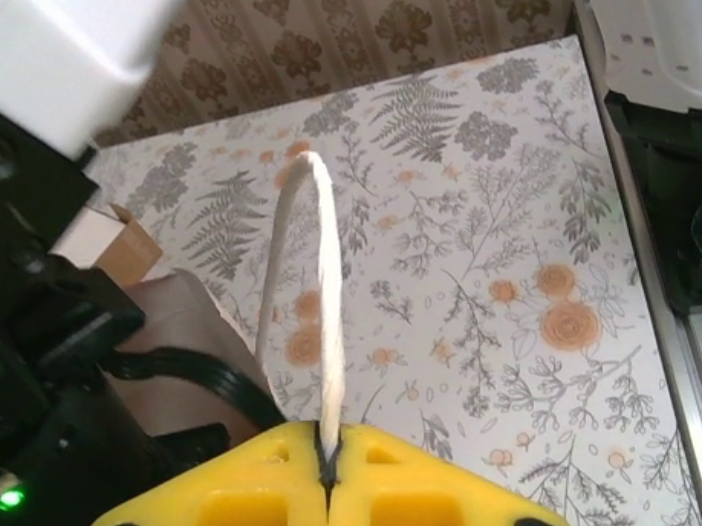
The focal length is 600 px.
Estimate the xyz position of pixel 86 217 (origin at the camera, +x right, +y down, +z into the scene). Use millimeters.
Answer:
(-301, -51, 658)

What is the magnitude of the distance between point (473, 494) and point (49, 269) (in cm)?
8.3

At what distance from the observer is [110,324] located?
12.8cm

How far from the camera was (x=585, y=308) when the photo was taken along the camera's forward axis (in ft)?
1.437

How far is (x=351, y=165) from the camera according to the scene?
619 millimetres

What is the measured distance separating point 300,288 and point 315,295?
0.063 ft

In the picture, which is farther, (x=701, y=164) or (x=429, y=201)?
(x=429, y=201)

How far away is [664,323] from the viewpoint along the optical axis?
1.354ft

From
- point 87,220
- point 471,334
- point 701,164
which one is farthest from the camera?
point 87,220

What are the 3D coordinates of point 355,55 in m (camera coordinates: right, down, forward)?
(0.005, -0.263, 0.746)

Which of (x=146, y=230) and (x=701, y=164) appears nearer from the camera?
(x=701, y=164)

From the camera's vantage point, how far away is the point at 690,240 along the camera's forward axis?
0.427 m

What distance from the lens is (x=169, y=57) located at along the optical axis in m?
0.773

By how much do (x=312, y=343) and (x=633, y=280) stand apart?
248 mm

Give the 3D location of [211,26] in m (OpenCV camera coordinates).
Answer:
(-0.176, -0.298, 0.729)

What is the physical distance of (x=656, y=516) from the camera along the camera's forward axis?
34.8 cm

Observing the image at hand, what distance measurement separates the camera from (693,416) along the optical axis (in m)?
0.371

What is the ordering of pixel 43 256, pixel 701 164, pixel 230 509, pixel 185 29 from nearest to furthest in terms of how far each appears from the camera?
pixel 230 509 < pixel 43 256 < pixel 701 164 < pixel 185 29

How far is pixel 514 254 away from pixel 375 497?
43.5 cm

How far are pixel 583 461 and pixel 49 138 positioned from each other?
1.214 ft

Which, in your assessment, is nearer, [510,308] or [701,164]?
[701,164]

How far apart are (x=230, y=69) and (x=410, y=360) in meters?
0.507

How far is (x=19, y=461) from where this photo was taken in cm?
11.1
